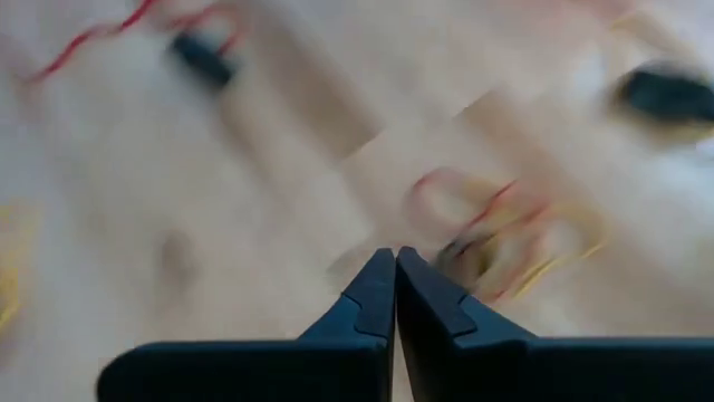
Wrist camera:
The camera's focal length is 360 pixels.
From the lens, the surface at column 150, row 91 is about 25 centimetres away.
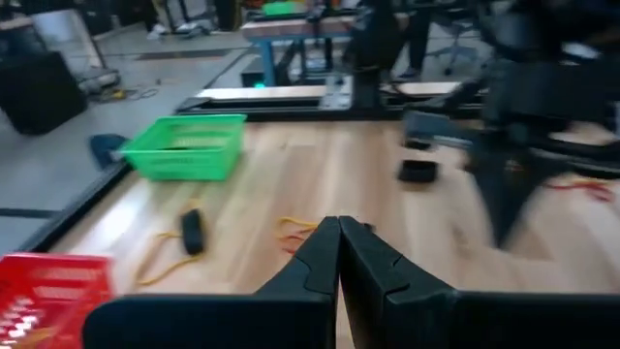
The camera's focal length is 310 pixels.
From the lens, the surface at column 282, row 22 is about 152 centimetres away.
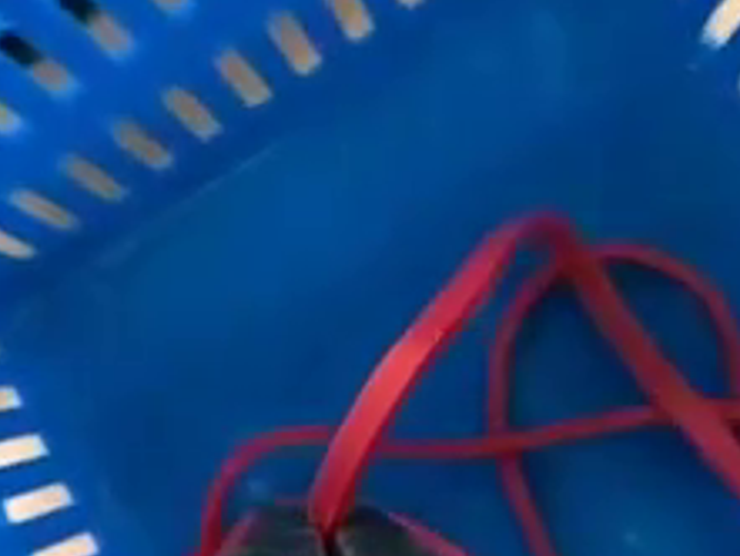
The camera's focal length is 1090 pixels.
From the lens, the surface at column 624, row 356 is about 13 centimetres away.
